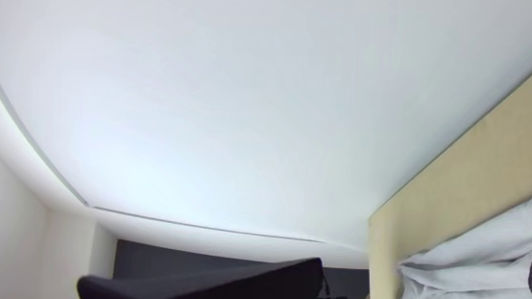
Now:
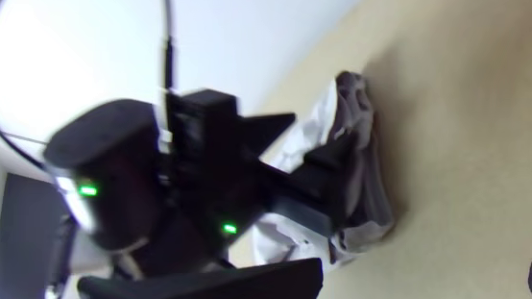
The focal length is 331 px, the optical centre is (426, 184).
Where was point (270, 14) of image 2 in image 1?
[399, 125]
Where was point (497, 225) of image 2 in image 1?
out of view
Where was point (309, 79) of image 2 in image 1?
[445, 180]
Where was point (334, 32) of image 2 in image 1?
[462, 138]
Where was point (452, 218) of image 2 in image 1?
out of view
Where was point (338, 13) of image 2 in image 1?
[462, 119]
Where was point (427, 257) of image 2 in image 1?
out of view
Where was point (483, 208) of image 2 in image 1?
out of view
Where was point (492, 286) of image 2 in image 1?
out of view
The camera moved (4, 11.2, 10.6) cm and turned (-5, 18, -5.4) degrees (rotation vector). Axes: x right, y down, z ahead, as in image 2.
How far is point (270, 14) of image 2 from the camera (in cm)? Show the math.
Match in image 1: (399, 125)
Lens distortion: too large to triangulate
Depth: about 46.7 cm
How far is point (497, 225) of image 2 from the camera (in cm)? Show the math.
Match in image 1: out of view, so can't triangulate
Depth: about 24.1 cm
